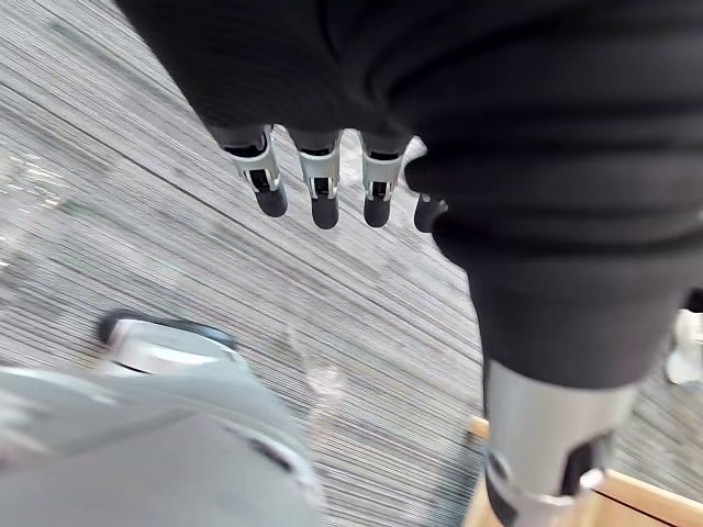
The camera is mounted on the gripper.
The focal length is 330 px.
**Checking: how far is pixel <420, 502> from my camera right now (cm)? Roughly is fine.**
About 68 cm.

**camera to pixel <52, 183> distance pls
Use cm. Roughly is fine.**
About 47 cm.

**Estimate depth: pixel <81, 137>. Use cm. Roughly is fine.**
About 49 cm.

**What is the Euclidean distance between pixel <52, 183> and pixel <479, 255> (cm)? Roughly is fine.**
About 63 cm.

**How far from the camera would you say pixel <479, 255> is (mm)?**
About 56 mm.

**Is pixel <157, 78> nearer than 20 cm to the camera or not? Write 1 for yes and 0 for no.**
0

